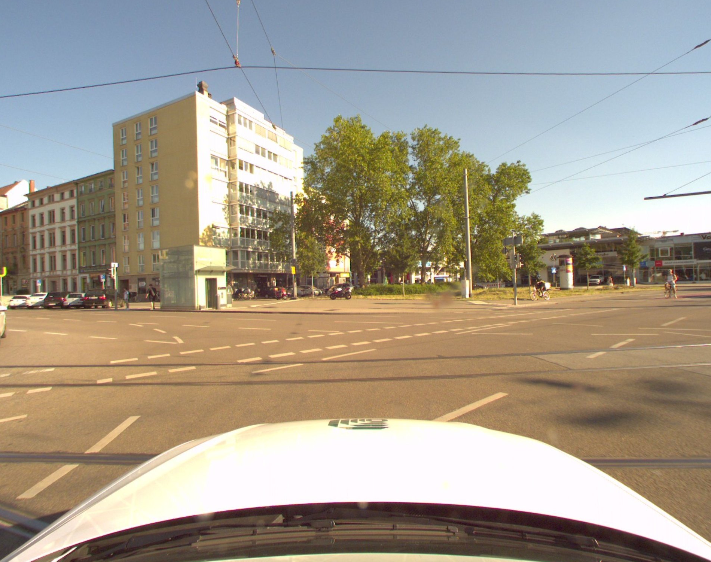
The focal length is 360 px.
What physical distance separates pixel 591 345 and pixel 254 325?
10.6 meters

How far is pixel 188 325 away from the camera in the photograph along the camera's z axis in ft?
46.7

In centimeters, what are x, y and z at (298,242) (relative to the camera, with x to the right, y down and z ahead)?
(-688, -451, 4314)

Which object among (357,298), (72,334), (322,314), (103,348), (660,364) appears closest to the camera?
(660,364)

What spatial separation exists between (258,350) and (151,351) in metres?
2.85

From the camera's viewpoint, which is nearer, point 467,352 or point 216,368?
point 216,368

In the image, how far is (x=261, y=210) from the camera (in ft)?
153

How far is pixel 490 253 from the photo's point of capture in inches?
1720

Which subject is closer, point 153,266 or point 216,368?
point 216,368

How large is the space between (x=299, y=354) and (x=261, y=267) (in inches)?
1572

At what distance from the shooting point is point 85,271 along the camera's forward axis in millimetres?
49455

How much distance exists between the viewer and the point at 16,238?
192 ft

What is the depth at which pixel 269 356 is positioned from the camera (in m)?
7.76

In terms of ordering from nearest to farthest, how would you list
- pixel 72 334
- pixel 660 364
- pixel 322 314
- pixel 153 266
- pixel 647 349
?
pixel 660 364, pixel 647 349, pixel 72 334, pixel 322 314, pixel 153 266

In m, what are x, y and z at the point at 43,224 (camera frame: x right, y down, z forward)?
(-47.35, -8.39, 54.64)

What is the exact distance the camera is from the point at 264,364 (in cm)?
707

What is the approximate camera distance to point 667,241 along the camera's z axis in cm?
5725

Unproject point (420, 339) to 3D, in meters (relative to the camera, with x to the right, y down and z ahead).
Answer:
(1.62, 1.46, 9.16)

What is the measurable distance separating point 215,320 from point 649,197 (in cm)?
2562

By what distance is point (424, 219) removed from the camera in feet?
162

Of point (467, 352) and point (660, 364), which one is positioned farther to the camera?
point (467, 352)

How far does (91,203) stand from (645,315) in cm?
5941

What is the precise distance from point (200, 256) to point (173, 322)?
932 cm
